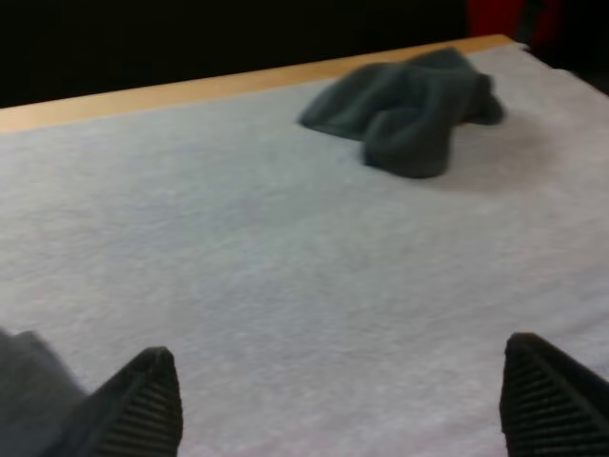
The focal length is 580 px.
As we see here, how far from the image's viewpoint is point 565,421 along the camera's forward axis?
0.267 feet

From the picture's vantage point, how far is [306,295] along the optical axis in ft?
1.572

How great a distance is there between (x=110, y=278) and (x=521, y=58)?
0.652 m

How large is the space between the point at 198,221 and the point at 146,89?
272mm

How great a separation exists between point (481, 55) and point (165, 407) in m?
0.836

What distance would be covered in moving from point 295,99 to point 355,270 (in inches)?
11.62

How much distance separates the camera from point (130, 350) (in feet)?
1.408

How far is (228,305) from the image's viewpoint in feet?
1.533

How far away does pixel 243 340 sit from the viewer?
0.442 metres

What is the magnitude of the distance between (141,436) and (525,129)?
68.5 cm

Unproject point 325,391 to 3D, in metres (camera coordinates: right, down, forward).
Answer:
(0.007, 0.109, 0.414)

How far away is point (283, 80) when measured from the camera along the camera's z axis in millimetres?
746

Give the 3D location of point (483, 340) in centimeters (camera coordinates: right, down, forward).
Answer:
(13.2, 7.9, 45.7)

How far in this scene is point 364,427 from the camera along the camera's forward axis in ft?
1.299

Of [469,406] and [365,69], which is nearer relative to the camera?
[469,406]

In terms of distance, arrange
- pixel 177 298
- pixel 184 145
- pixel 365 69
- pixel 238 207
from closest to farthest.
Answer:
pixel 177 298 → pixel 238 207 → pixel 184 145 → pixel 365 69

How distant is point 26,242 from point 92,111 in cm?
22.4

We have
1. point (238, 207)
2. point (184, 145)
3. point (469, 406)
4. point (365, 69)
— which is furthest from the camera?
point (365, 69)

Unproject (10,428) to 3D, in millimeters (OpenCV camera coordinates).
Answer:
(-156, 97, 298)

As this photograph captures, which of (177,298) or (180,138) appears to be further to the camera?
(180,138)

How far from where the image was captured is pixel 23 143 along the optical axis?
612 millimetres

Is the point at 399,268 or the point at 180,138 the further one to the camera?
the point at 180,138

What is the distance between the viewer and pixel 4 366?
1.054ft
